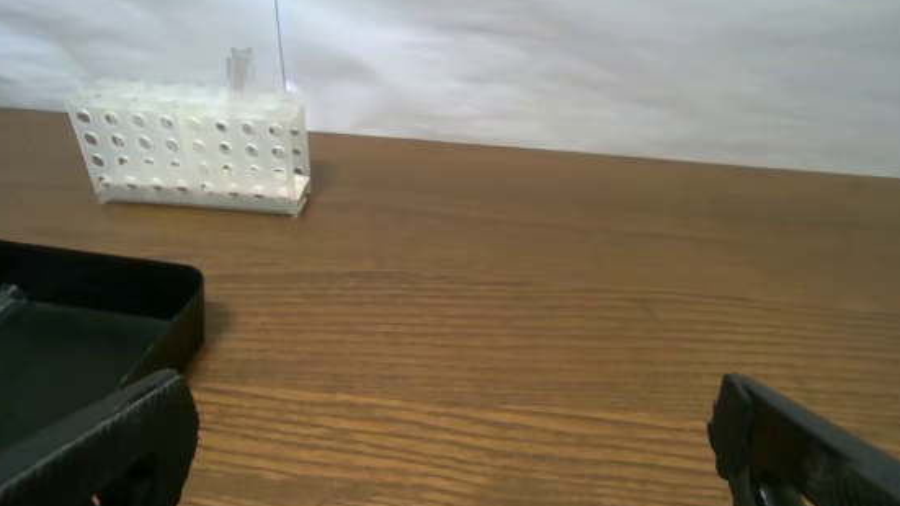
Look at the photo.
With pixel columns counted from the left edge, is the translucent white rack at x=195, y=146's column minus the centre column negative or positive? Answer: Negative.
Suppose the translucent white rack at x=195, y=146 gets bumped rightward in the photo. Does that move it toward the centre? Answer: Yes.
